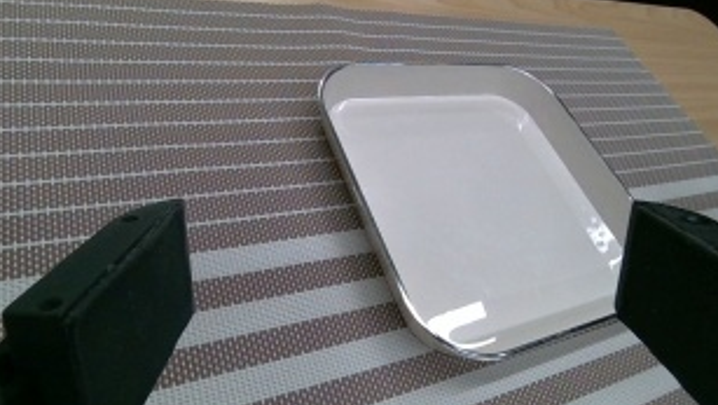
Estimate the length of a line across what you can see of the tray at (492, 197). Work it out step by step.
Real span ≈ 14.8 cm
Opposite edges: (436, 66), (549, 336)
Span in the image = sqrt((549 - 436)^2 + (336 - 66)^2) = 293 px
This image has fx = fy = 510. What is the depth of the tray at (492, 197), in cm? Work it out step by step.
Distance = focal length * real span / span in the image = 510 * 14.8 / 293 = 25.8 cm
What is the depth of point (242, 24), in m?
0.269
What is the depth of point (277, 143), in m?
0.229
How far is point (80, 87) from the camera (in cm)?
21.1
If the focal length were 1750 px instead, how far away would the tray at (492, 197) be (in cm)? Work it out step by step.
Distance = focal length * real span / span in the image = 1750 * 14.8 / 293 = 88.4 cm
